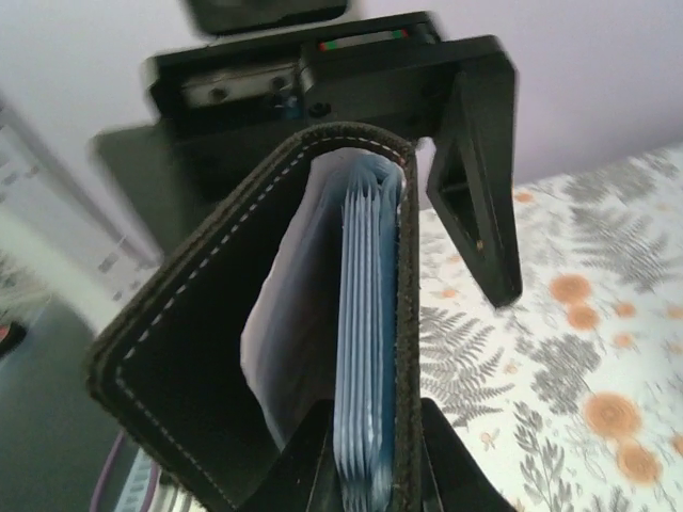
**Question:** How far is the surface at column 201, row 438 located from the surface at column 565, row 344 (metres)?
**Answer:** Approximately 0.420 metres

**Question:** From the camera, how far is the surface at column 201, row 438 (metres)?
**Answer:** Approximately 0.086 metres

**Question:** Determine whether the surface at column 565, row 344 is located at a distance greater than 0.3 metres from the camera. Reply YES or NO.
**Answer:** YES

**Question:** So how far away from us is the surface at column 621, row 73 in this picture (metres)?
**Answer:** Approximately 0.554 metres

